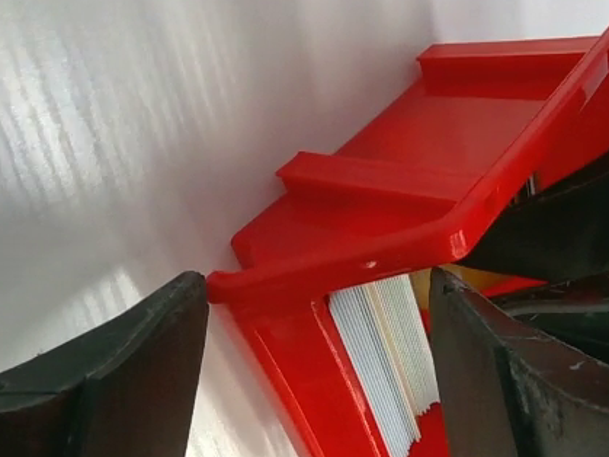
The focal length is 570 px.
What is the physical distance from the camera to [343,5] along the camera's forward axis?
20.3 cm

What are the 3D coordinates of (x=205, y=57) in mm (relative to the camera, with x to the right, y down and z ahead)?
(-29, -50, 166)

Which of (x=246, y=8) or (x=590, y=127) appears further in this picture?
(x=590, y=127)

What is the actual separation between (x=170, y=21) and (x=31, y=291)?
81 millimetres

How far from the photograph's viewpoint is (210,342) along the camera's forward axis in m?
0.186

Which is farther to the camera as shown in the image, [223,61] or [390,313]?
[390,313]

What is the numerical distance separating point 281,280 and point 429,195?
4.5 centimetres

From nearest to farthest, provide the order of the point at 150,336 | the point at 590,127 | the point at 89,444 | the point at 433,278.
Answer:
the point at 89,444 < the point at 150,336 < the point at 433,278 < the point at 590,127

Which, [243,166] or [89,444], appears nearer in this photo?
[89,444]

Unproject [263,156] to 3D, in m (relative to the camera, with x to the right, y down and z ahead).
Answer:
(-0.013, -0.024, 0.189)

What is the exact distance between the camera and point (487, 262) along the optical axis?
237 mm

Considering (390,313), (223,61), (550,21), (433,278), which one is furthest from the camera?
(550,21)

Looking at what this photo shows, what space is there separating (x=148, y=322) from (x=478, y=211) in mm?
82

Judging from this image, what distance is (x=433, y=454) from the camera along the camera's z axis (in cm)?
19.8

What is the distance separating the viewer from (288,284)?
14.8cm

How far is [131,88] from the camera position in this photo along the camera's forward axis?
151mm

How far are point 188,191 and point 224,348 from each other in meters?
0.056

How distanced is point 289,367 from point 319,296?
0.029 meters

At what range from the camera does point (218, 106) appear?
0.172 meters

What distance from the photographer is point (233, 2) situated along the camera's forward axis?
16.9 cm

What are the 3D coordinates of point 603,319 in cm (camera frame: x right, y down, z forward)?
(9.5, 2.9, 17.8)

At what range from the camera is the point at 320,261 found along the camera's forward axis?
0.144 meters

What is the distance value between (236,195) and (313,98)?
4.7cm
